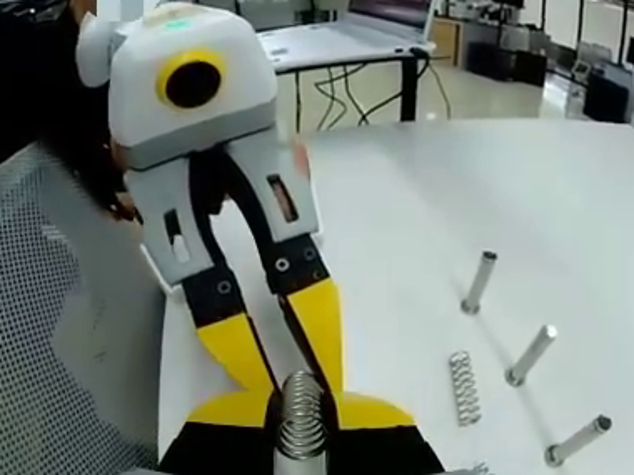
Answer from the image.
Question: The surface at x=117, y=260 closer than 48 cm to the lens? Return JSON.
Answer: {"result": true}

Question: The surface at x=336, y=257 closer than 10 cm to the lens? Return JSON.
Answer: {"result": false}

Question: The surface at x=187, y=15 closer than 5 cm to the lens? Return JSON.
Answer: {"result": false}

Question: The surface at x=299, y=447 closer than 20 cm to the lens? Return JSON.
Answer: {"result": true}

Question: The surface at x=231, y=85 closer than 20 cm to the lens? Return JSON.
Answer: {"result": true}

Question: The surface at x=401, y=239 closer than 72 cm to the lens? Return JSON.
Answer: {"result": true}

